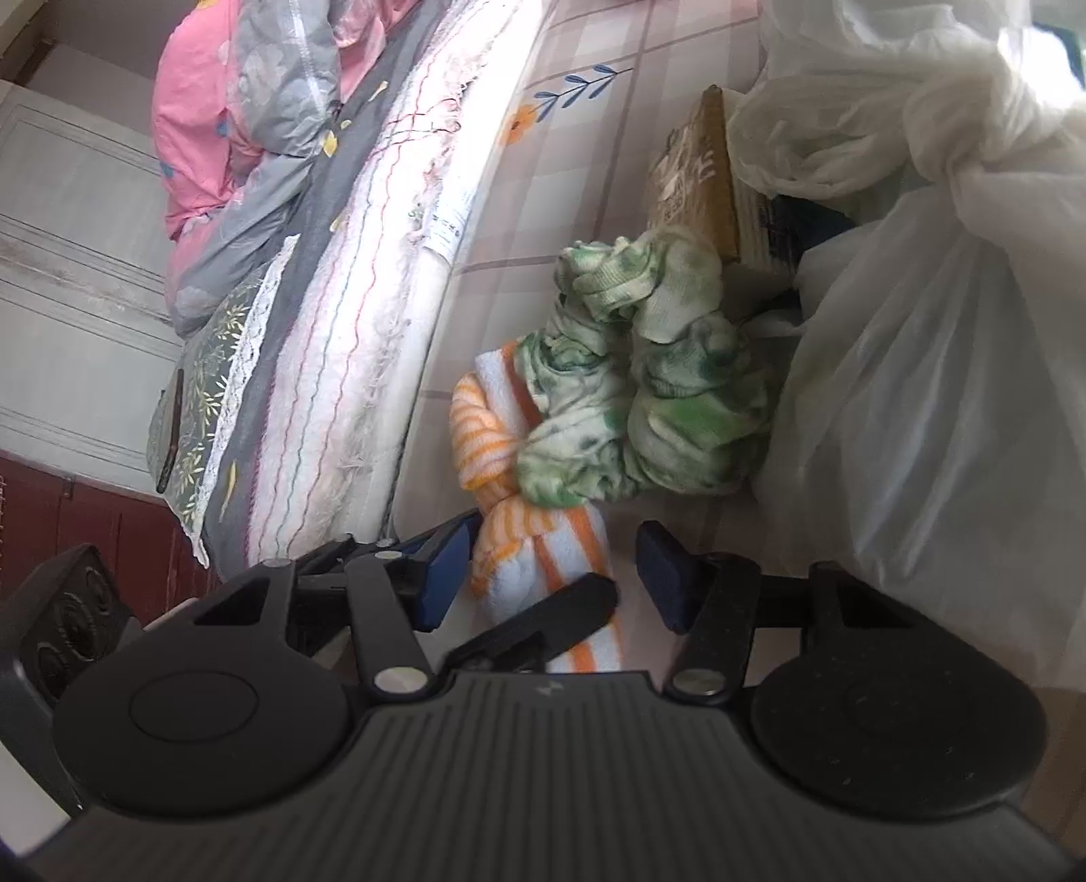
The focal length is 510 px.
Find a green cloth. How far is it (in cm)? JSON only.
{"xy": [646, 387], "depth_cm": 12.7}
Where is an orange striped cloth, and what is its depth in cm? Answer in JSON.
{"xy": [529, 549], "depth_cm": 14.5}
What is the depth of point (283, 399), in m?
0.253
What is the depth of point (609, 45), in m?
0.256
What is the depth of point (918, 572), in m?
0.063
